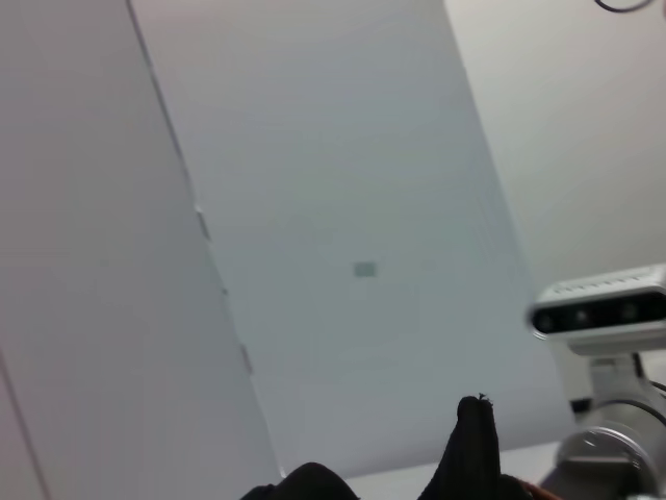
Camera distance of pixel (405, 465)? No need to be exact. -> The depth is 34 inches.
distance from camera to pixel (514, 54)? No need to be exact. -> Maybe 62 inches.
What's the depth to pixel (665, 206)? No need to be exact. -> It's 62 inches away.
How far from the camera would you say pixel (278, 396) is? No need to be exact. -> That's 35 inches.
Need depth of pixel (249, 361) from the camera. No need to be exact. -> Pixel (249, 361) sits about 35 inches away.
